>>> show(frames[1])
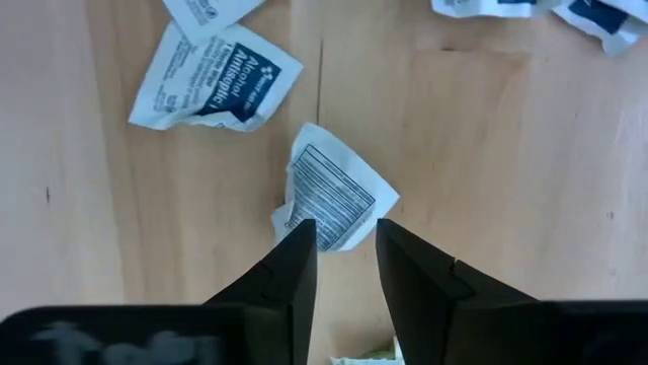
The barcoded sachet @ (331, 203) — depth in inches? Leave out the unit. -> 5.0
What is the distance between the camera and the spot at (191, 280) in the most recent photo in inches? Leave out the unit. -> 5.5
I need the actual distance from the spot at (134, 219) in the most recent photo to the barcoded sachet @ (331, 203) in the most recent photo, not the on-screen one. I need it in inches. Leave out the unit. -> 3.2
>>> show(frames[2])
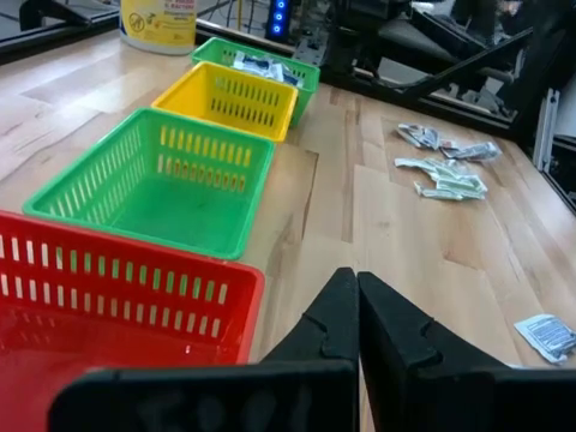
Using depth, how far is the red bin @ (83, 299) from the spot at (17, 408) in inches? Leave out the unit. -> 2.4
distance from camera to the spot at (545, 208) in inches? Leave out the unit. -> 21.6
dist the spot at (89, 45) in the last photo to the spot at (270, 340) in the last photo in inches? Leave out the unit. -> 22.8
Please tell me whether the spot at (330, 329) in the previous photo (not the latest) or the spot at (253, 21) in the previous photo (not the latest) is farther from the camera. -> spot at (330, 329) in the previous photo (not the latest)
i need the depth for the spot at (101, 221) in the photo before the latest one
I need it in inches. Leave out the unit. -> 5.3
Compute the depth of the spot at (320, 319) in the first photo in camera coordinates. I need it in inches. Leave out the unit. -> 5.6
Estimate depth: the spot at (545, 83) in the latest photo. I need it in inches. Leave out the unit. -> 28.8
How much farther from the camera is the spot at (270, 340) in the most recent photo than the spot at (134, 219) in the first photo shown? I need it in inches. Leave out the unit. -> 5.8
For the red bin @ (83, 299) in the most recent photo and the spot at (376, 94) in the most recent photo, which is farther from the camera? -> spot at (376, 94) in the most recent photo
